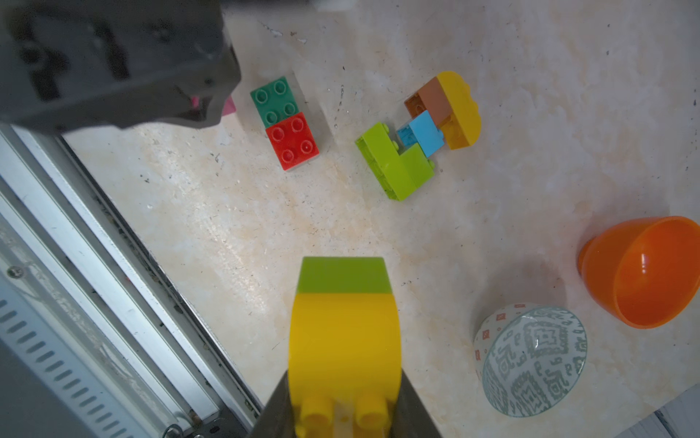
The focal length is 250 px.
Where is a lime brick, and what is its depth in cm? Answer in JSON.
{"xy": [342, 274], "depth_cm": 8.9}
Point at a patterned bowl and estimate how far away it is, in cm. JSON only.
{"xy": [530, 360], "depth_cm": 27.9}
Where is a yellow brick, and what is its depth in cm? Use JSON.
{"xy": [345, 341], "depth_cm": 7.2}
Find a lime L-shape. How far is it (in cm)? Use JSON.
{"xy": [393, 163], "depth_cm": 20.9}
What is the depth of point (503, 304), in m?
0.29
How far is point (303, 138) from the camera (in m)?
0.19
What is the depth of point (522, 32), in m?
0.23
